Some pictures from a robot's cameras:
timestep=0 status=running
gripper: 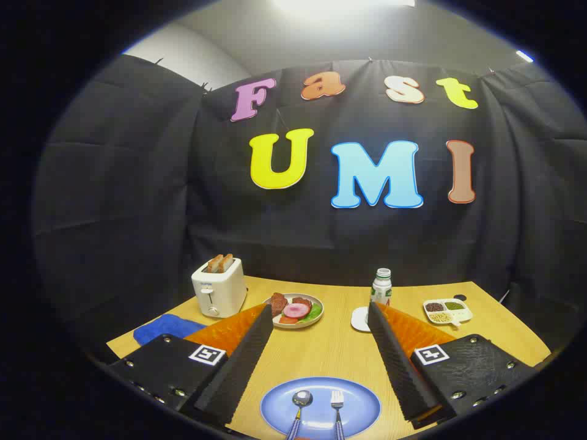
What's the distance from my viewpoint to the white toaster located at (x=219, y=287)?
52.6 centimetres

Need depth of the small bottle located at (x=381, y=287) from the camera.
43.9 centimetres

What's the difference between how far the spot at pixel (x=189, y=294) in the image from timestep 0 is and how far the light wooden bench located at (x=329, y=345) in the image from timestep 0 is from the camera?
52.5 centimetres

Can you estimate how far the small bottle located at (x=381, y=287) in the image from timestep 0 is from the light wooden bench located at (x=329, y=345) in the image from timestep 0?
22.0 centimetres

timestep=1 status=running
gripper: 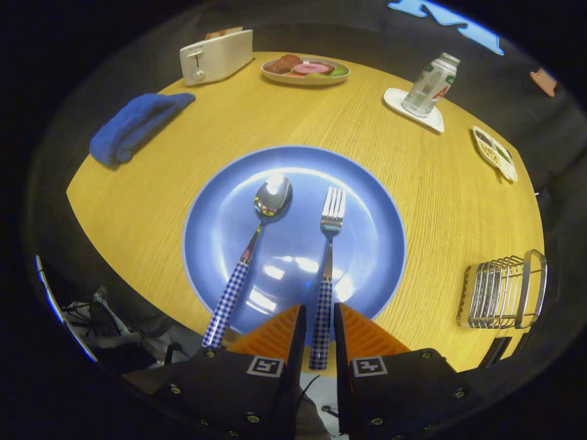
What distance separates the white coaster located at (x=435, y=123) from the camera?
28.5 centimetres

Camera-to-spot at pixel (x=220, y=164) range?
23.6 centimetres

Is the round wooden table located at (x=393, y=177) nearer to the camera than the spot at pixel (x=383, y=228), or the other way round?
The spot at pixel (x=383, y=228)

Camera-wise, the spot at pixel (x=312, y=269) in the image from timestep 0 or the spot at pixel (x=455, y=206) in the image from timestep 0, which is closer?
The spot at pixel (x=455, y=206) in the image from timestep 0

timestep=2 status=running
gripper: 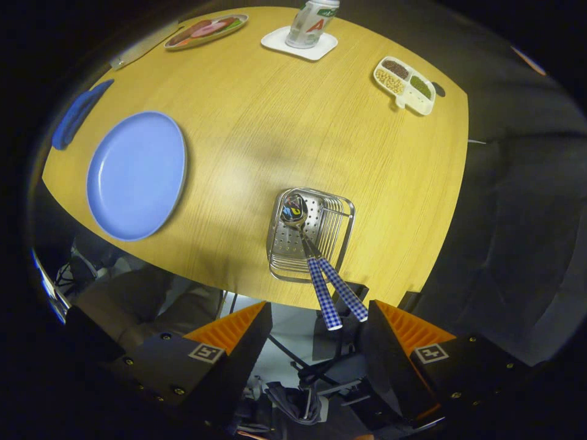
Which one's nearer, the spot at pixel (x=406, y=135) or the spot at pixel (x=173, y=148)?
The spot at pixel (x=173, y=148)

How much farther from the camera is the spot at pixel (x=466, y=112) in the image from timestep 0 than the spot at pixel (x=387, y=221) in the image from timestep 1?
27.8 centimetres

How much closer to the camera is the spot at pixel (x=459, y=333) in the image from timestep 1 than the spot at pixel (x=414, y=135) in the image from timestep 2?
16.0 centimetres

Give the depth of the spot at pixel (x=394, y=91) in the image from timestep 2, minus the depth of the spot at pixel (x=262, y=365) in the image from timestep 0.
-6.7 centimetres

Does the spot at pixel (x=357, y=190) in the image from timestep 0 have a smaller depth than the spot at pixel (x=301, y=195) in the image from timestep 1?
No

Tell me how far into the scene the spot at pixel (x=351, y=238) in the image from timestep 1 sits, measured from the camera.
19.2 centimetres

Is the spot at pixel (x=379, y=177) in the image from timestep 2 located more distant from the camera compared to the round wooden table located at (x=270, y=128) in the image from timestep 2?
Yes

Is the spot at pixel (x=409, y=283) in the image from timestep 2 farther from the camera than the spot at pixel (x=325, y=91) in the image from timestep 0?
No

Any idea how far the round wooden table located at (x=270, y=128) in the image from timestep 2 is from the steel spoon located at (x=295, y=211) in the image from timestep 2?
14.6 centimetres

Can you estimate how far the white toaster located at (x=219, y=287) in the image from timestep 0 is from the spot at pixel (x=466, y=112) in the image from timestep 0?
117.1 centimetres

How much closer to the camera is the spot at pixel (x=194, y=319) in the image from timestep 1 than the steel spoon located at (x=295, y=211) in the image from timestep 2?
12.5 centimetres

